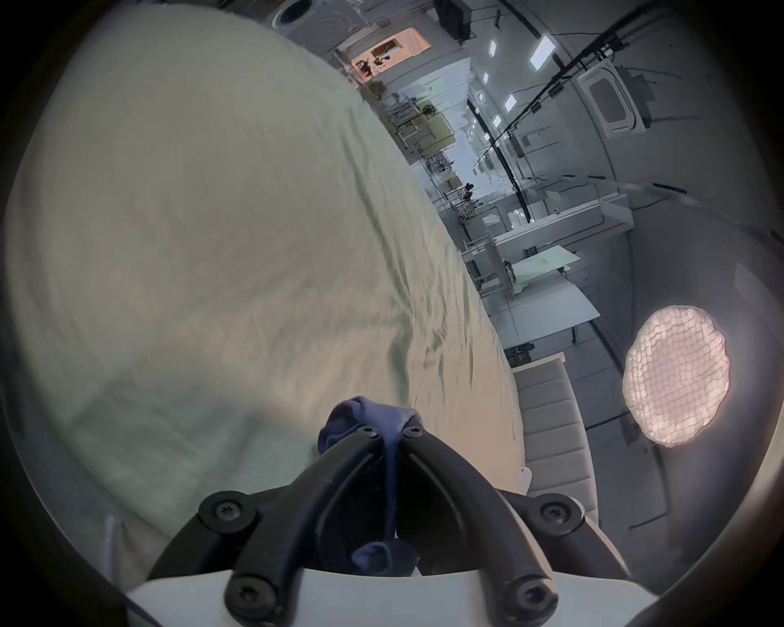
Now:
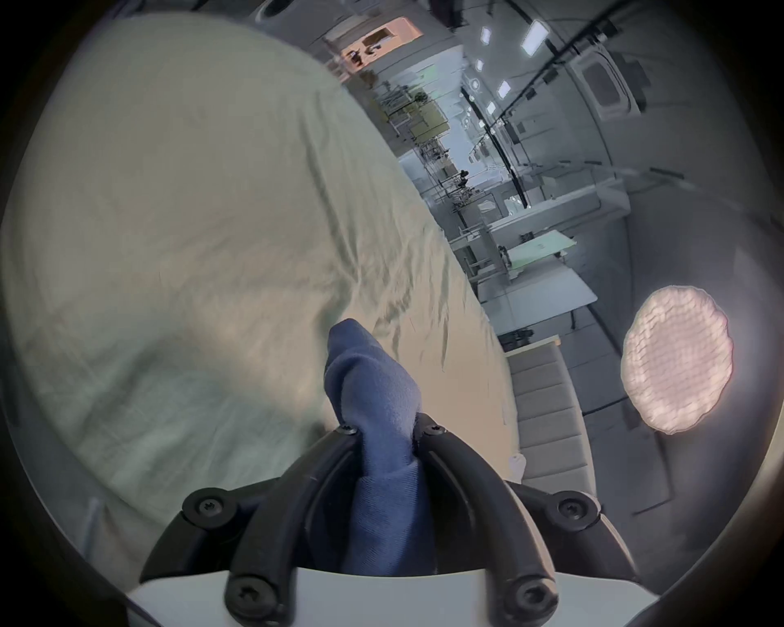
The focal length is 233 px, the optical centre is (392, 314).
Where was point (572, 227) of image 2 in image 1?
[575, 241]
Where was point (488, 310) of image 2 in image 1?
[494, 326]
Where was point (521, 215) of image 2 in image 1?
[525, 229]
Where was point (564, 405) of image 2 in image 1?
[568, 420]
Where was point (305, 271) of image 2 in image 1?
[375, 307]
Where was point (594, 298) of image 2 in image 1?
[597, 314]
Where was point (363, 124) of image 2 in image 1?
[388, 142]
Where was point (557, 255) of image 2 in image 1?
[561, 270]
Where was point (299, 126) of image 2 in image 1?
[345, 146]
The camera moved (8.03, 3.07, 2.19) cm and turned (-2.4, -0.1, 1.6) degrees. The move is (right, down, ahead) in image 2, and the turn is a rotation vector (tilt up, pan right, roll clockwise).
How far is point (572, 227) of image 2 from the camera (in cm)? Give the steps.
Same point in image 1: (575, 241)
Lens distortion: too large to triangulate
Depth by eye ~ 469.4 cm
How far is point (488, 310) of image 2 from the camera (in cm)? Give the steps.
Same point in image 1: (494, 326)
Lens distortion: small
With the camera's turn undone = (494, 326) rotated by (2.4, 0.1, -1.6) degrees = (495, 313)
Disparity in x = 495 - 488 = 7 px, too small to triangulate
Depth by eye ~ 355.4 cm
